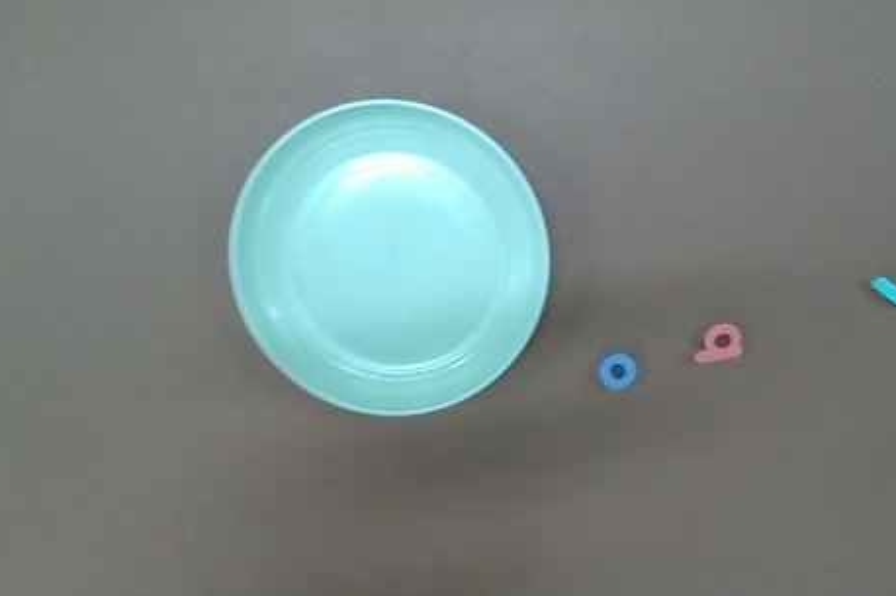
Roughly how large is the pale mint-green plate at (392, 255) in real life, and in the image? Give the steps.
Real size: about 19.7 cm
Edges: (229, 256), (548, 256)
Apparent size = 548 - 229 = 319 px
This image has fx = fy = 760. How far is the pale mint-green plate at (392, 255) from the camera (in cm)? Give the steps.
Depth = focal length * real size / apparent size = 760 * 19.7 / 319 = 46.9 cm
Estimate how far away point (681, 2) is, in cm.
46.5
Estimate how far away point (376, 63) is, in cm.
46.8
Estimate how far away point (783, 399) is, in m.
0.526
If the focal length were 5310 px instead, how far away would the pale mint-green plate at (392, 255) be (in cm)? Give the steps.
Depth = focal length * real size / apparent size = 5310 * 19.7 / 319 = 327.9 cm
